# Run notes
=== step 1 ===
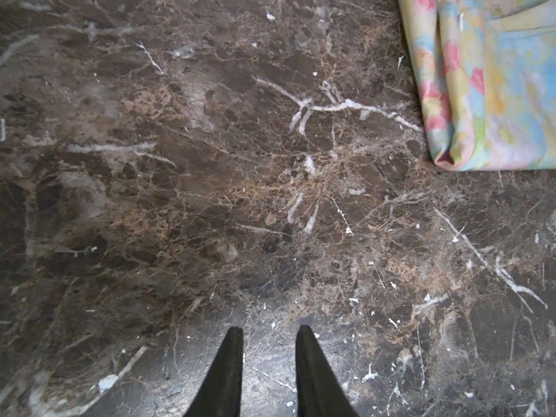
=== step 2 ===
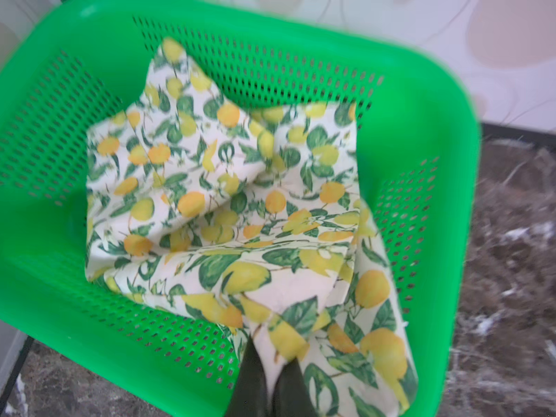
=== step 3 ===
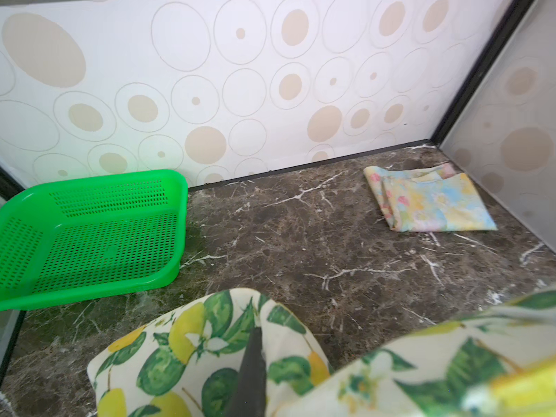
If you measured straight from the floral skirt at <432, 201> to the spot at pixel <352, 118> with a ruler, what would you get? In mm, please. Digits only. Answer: 296
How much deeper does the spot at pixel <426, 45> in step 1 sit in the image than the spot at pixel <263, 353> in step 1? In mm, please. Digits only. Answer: 71
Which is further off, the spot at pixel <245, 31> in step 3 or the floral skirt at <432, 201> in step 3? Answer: floral skirt at <432, 201> in step 3
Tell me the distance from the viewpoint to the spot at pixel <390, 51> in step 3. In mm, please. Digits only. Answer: 571
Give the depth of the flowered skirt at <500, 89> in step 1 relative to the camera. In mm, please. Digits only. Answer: 246
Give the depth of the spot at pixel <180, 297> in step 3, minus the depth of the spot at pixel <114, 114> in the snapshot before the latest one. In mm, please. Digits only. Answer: 183
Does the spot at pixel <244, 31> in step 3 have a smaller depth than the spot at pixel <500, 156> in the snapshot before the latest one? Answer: no
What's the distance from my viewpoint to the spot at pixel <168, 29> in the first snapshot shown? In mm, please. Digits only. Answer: 164
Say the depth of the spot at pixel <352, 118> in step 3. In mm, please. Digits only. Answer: 682
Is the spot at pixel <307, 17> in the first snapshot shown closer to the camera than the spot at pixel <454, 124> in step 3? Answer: yes
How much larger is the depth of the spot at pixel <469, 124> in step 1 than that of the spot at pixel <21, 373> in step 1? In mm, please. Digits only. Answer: 100
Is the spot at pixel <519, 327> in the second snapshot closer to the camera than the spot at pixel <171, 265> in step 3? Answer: yes
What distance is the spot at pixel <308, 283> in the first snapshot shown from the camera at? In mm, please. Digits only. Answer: 174
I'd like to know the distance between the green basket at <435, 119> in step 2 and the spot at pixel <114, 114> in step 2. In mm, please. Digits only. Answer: 332
